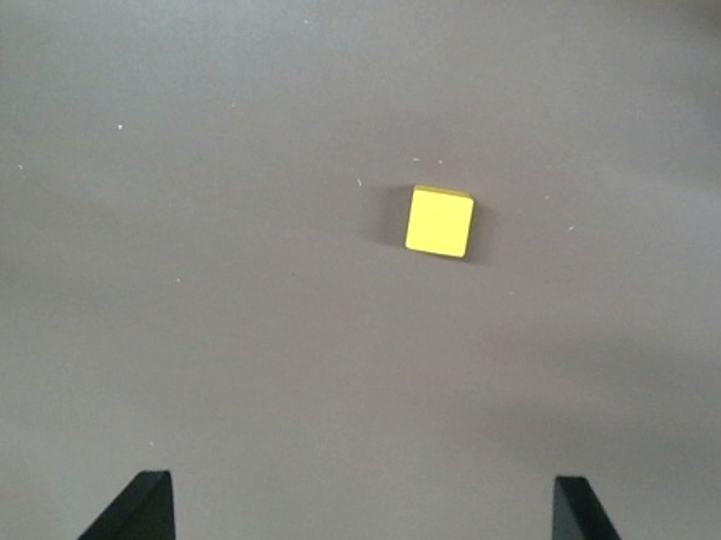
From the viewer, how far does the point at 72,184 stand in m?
0.612

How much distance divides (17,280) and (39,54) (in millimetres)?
211

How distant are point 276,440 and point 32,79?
401 mm

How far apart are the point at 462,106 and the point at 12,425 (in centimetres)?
54.0

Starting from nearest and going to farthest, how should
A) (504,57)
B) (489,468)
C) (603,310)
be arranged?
(504,57)
(603,310)
(489,468)

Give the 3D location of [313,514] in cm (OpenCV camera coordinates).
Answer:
(-4.6, 24.4, 65.7)

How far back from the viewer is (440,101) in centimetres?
55.6

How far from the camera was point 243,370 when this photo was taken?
2.074ft

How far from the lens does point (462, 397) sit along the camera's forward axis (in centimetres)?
61.2

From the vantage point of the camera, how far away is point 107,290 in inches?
24.83

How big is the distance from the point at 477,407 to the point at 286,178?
0.913 ft

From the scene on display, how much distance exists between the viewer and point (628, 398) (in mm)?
593

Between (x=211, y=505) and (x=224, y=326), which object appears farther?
(x=211, y=505)

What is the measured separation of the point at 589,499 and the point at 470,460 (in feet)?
1.698

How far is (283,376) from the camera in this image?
0.629m

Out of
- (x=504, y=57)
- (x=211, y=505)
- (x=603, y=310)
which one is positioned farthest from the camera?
(x=211, y=505)

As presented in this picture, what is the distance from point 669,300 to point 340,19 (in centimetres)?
38.5

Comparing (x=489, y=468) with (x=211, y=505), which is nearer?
(x=489, y=468)

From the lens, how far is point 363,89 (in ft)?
1.844

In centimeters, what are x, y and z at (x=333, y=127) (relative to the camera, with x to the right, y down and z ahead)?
(-2.3, -12.6, 57.3)

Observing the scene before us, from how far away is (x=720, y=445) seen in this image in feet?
1.940

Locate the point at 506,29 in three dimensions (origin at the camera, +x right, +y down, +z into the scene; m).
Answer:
(0.124, -0.205, 0.537)

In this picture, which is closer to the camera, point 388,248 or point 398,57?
point 398,57
